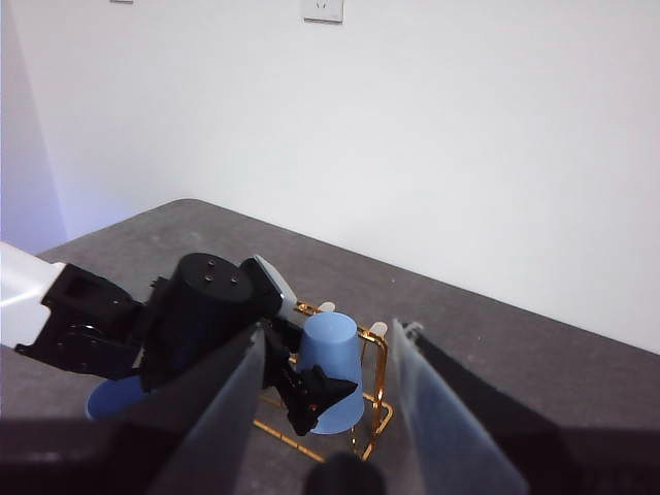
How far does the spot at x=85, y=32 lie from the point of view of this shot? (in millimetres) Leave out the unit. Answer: 1137
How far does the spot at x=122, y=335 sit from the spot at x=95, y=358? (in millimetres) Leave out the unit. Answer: 23
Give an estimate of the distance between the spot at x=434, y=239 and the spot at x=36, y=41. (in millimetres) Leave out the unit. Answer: 1173
